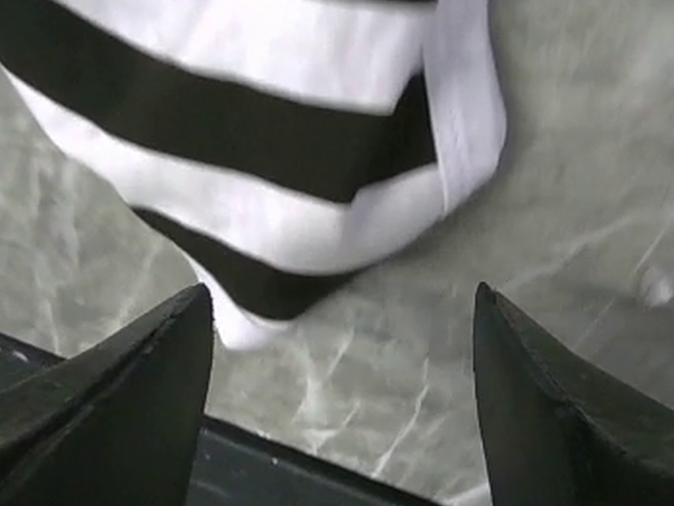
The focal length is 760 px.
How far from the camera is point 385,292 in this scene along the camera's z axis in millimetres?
187

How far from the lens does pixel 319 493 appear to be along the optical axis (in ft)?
0.70

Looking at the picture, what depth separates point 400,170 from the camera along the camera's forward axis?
0.504ft

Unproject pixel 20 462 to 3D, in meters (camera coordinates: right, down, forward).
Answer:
(-0.030, 0.020, 0.074)

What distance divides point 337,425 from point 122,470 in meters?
0.11

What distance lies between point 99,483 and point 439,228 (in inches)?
4.09

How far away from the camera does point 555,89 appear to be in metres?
0.15

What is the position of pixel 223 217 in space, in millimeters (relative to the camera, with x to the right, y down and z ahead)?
(-24, -8, 161)

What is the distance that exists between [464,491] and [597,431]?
0.12 m

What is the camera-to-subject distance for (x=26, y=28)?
16.8cm

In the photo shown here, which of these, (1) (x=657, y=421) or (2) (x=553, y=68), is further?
(2) (x=553, y=68)

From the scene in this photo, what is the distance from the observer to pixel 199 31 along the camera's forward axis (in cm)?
14.5

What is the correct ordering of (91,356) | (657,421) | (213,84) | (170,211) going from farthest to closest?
(170,211)
(213,84)
(91,356)
(657,421)

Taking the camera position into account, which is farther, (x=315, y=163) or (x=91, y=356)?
(x=315, y=163)

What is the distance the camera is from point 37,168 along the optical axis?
22.4 cm

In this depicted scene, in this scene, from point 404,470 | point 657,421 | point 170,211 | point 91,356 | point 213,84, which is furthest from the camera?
point 404,470

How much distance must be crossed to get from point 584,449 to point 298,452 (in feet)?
0.48

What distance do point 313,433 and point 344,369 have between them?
0.02m

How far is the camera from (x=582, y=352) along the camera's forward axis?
0.559 feet

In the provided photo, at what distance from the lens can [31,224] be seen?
23.2 centimetres

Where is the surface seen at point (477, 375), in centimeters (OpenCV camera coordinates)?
(2.6, 2.3, 14.2)

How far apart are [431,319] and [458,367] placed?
0.01 metres
